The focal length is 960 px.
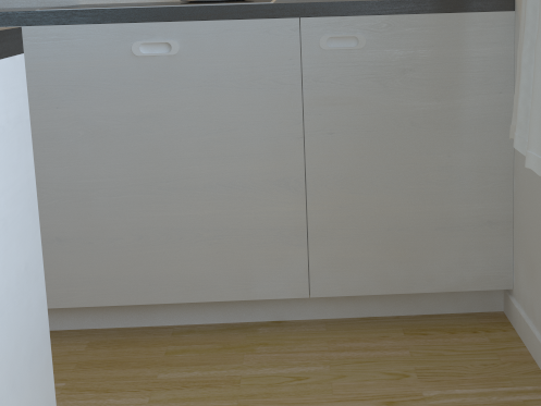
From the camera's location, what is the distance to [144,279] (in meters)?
2.82

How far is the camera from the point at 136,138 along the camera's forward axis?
8.97ft

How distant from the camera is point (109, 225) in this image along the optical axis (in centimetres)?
279

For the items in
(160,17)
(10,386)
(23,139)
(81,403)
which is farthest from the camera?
(160,17)

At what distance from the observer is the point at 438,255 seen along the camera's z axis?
279 centimetres

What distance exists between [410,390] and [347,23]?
1.00 meters

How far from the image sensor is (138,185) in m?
2.76

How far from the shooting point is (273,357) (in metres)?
2.66

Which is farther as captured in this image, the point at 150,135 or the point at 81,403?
the point at 150,135

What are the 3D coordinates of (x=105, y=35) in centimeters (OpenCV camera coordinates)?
(-45, -46, 267)

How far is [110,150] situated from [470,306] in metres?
1.17

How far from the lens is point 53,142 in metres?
2.74

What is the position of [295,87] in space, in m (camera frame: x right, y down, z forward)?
(0.07, -0.32, 2.69)

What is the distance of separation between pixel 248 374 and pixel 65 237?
0.68 metres

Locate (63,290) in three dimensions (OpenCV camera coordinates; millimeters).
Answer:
(-594, 250, 2836)

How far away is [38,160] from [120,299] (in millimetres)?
463

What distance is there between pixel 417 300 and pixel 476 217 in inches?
13.2

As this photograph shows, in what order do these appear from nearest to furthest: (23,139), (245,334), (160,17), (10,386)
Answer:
1. (10,386)
2. (23,139)
3. (160,17)
4. (245,334)

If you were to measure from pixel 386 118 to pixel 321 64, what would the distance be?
0.24m

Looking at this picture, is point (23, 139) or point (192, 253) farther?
point (192, 253)

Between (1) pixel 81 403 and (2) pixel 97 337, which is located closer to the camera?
(1) pixel 81 403

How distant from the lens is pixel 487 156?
8.92 feet

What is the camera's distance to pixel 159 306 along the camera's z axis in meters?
2.94
